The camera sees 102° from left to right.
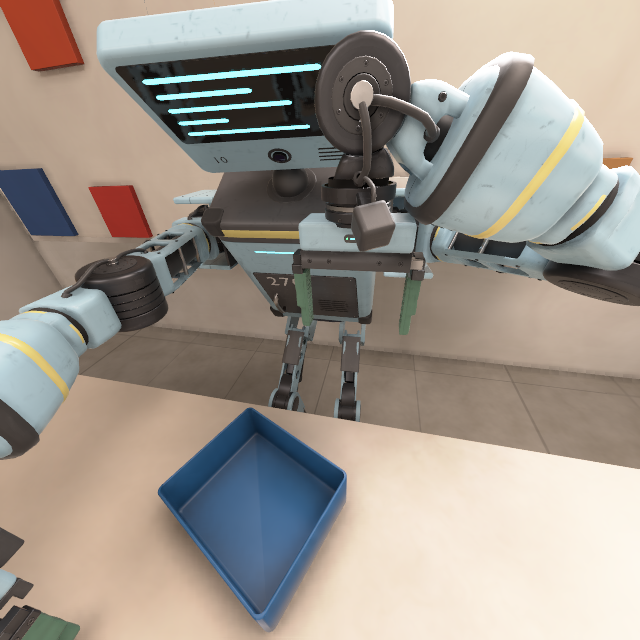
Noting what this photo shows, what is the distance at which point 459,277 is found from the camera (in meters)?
1.416

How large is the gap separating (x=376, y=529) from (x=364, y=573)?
0.178 feet

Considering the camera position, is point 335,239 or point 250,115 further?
point 250,115

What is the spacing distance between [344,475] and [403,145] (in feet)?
1.333

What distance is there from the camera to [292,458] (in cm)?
48.0

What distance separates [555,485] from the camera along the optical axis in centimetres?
42.8

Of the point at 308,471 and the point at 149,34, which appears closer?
the point at 149,34

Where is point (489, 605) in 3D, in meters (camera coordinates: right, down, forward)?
(0.210, 0.354, 0.321)

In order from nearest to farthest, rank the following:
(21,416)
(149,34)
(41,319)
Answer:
(21,416) < (149,34) < (41,319)

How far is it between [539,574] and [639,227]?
43.2cm

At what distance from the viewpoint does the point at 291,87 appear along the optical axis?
30.0 centimetres

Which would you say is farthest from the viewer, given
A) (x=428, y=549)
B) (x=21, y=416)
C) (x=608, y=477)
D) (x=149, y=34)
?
(x=608, y=477)

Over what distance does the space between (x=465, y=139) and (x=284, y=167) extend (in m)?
0.360

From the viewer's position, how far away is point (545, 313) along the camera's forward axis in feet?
4.650

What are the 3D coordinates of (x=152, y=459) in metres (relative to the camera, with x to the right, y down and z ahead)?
(-0.322, 0.268, 0.498)

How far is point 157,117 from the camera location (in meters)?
0.349

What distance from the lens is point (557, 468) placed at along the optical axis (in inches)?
17.69

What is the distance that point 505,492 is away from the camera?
0.423 m

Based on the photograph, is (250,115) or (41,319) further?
(250,115)

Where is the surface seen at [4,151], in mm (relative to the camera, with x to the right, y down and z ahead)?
(-1429, -763, 1174)

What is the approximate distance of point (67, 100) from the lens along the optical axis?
992 millimetres

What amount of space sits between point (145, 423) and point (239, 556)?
350 mm

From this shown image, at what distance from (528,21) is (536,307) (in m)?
1.216
